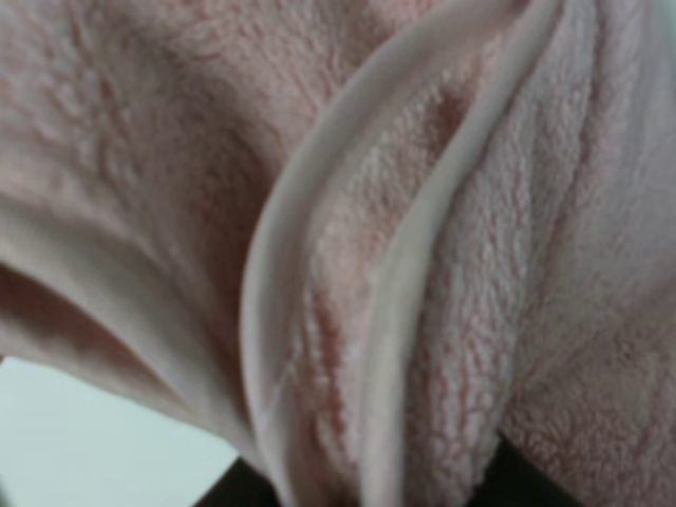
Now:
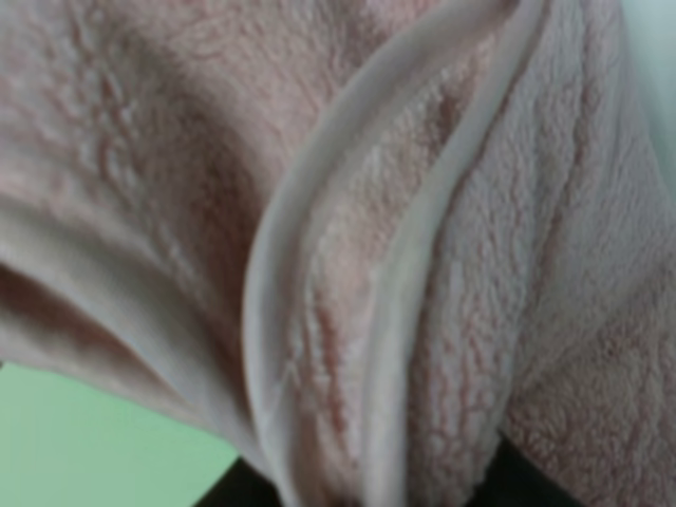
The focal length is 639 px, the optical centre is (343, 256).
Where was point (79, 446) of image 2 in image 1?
out of view
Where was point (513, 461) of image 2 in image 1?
on the gripper
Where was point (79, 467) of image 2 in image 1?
out of view
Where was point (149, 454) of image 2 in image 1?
out of view
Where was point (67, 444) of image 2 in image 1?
out of view
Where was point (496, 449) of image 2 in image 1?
on the gripper
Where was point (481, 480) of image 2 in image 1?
on the gripper
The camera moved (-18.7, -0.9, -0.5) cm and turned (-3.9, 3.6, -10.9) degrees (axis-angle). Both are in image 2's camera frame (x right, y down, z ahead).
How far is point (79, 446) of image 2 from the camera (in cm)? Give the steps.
Match in image 1: out of view, so can't triangulate
Estimated depth: about 25.8 cm
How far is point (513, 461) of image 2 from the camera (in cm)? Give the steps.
Match in image 1: it moves with the camera, so can't triangulate
Estimated depth: about 8.9 cm
